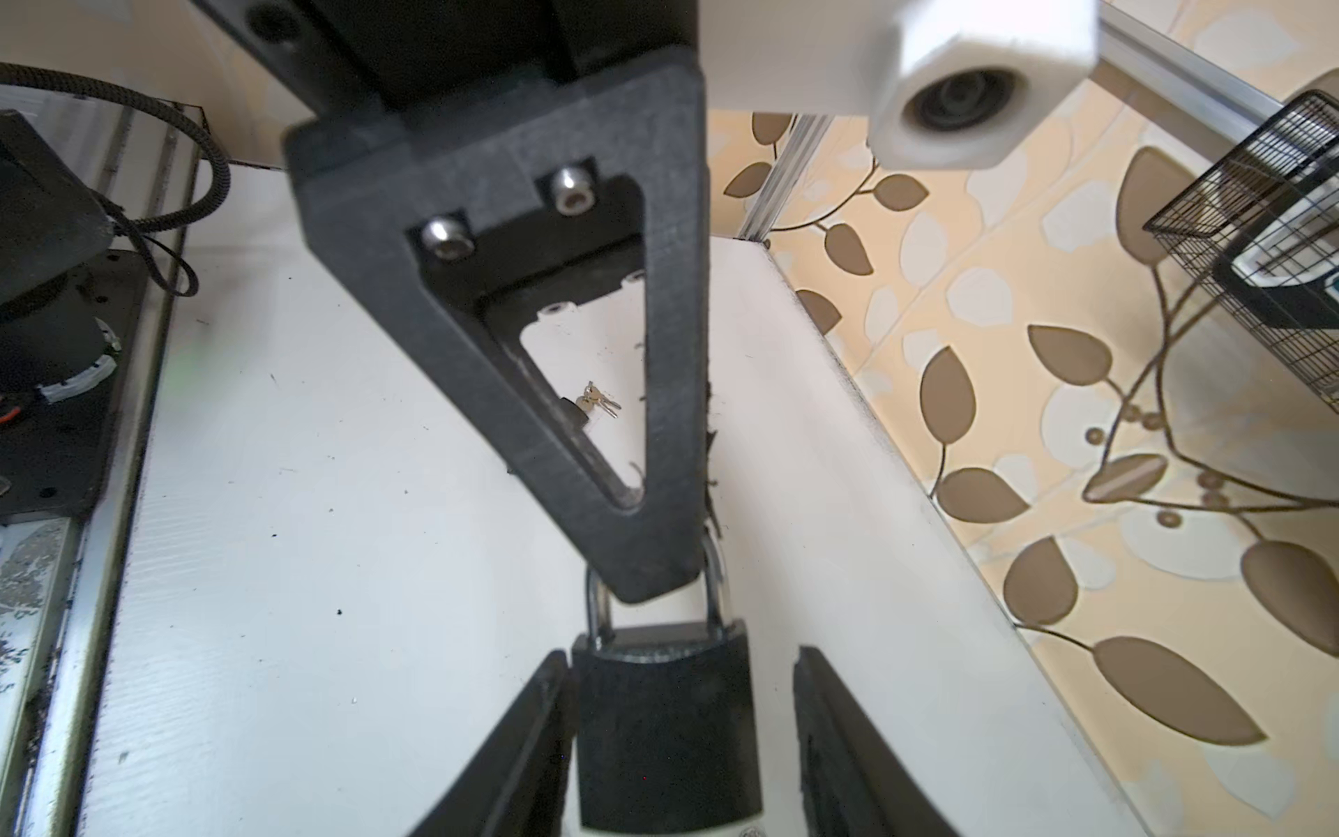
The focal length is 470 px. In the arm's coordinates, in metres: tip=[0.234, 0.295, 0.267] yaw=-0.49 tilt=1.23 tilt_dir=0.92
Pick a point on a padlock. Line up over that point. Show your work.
Padlock: at (667, 736)
Going straight down, the gripper lands at: (681, 674)
Offset right in the picture ≈ -0.007 m
Offset up in the picture ≈ -0.012 m
Picture right, in the arm's axes = (cos(yaw), sin(yaw)) = (cos(-0.49), sin(-0.49)) = (0.882, -0.471)
Picture up, in the arm's axes = (-sin(yaw), cos(yaw)) = (0.471, 0.882)
Move = offset right × picture right + offset up × picture up = -0.007 × (0.882, -0.471) + (-0.012) × (0.471, 0.882) = (-0.012, -0.007) m
Goal = tip + move = (0.234, 0.295) + (-0.012, -0.007) = (0.222, 0.288) m
Distance to move = √((-0.012)² + (-0.007)²) = 0.014 m
Lined up before moving (within 0.02 m)? 0.014 < 0.02, so yes
